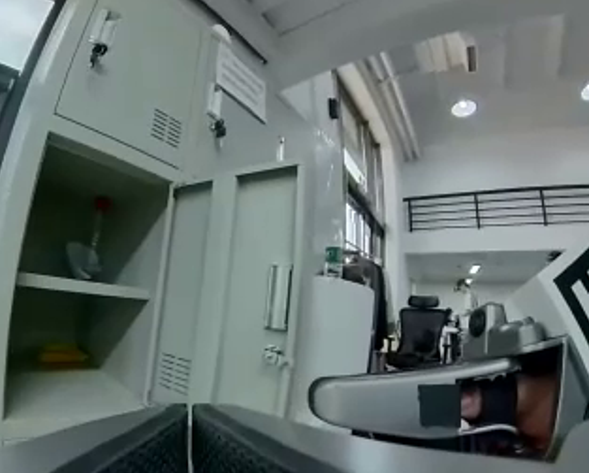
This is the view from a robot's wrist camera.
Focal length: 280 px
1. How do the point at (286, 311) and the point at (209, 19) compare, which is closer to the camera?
The point at (286, 311)
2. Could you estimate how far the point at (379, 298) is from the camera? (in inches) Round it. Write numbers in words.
One hundred eight inches
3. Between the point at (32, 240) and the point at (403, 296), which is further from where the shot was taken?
The point at (403, 296)
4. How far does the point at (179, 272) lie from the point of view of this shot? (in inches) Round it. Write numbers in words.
Eighteen inches
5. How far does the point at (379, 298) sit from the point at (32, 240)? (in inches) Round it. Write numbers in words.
One hundred eight inches
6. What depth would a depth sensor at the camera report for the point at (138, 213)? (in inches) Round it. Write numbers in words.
Twenty-two inches
